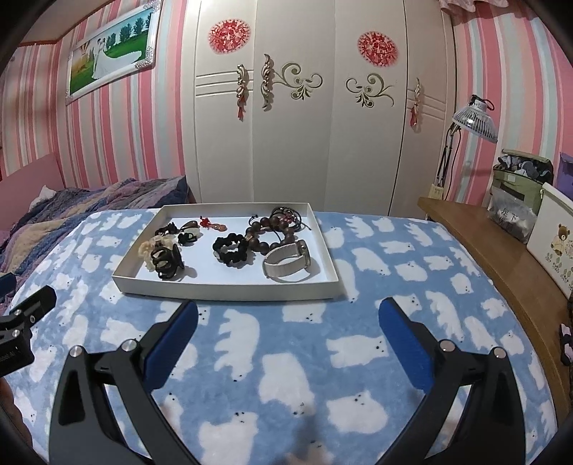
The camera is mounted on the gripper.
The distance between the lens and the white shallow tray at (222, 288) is 26.4 cm.
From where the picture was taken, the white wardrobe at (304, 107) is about 96.3 cm away.
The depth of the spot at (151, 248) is 33.1 cm.
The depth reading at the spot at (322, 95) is 93.3 cm.
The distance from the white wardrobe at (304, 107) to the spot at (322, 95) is 11.1 cm.
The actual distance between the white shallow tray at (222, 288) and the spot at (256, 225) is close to 17.7 cm.
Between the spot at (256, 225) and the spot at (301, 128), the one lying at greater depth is the spot at (301, 128).
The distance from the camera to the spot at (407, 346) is 7.5 cm.
